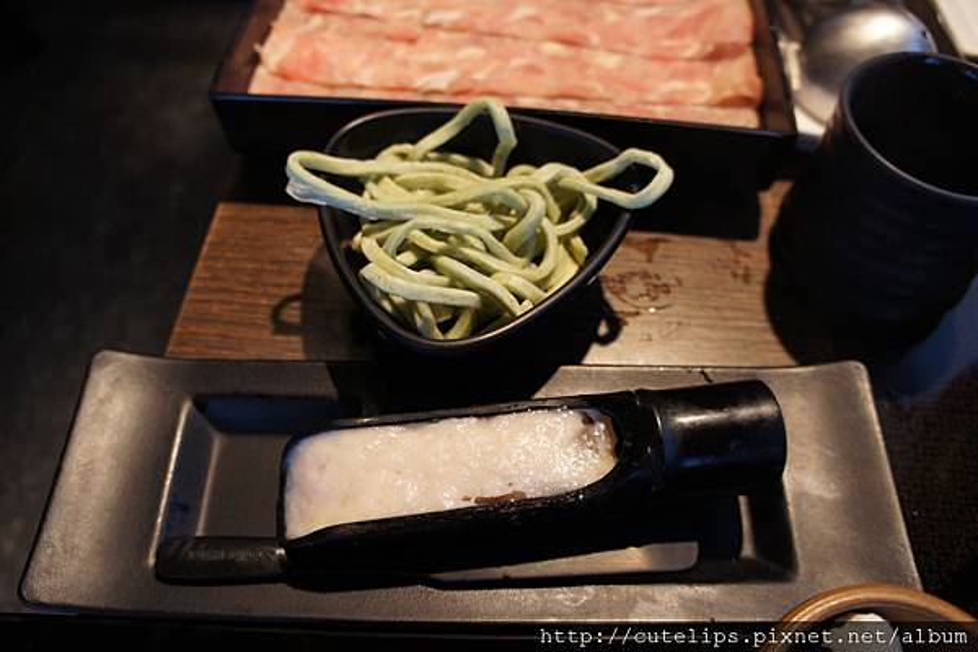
Side to side, the width of the black bowl near (483, 145) is about 11 cm.
Tip to tip, the black serving tray near (250, 418) measures about 27 cm.
The black bowl near (483, 145) has a depth from the camera of 33 cm.
